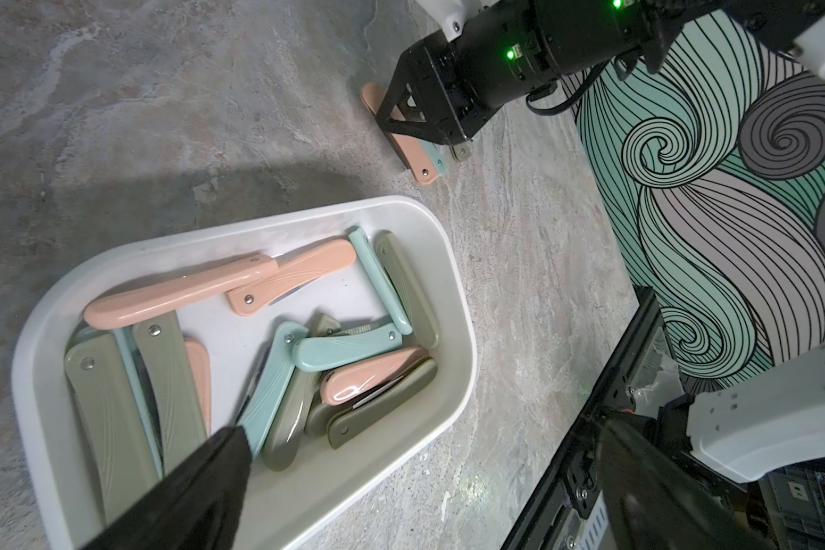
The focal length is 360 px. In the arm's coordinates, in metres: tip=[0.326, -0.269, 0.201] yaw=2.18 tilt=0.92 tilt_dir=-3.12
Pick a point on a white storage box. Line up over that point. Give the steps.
White storage box: at (448, 255)
Where the gripper would land: (256, 378)
Error right in the picture ≈ 0.124 m
Error up in the picture ≈ 0.085 m
Picture right, in the arm's axes = (cos(yaw), sin(yaw)) = (cos(2.18), sin(2.18)) = (-0.572, 0.820)
Picture up, in the arm's axes = (-sin(yaw), cos(yaw)) = (-0.820, -0.572)
Move = error right × picture right + error up × picture up = 0.124 × (-0.572, 0.820) + 0.085 × (-0.820, -0.572) = (-0.141, 0.053) m
Target = tip + move = (0.326, -0.269) + (-0.141, 0.053) = (0.185, -0.216) m
Length of the move = √((-0.141)² + 0.053²) = 0.151 m
Lined up before the move (within 0.02 m)? 0.151 ≥ 0.02, so no
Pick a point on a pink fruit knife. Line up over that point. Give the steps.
Pink fruit knife: at (417, 161)
Where the gripper would land: (256, 378)
Error right in the picture ≈ 0.125 m
Error up in the picture ≈ 0.179 m
Picture right, in the arm's axes = (cos(yaw), sin(yaw)) = (cos(2.18), sin(2.18)) = (-0.572, 0.820)
Picture up, in the arm's axes = (-sin(yaw), cos(yaw)) = (-0.820, -0.572)
Move = error right × picture right + error up × picture up = 0.125 × (-0.572, 0.820) + 0.179 × (-0.820, -0.572) = (-0.218, 0.000) m
Target = tip + move = (0.326, -0.269) + (-0.218, 0.000) = (0.108, -0.269) m
Length of the move = √((-0.218)² + 0.000²) = 0.218 m
Lined up before the move (within 0.02 m)? 0.218 ≥ 0.02, so no
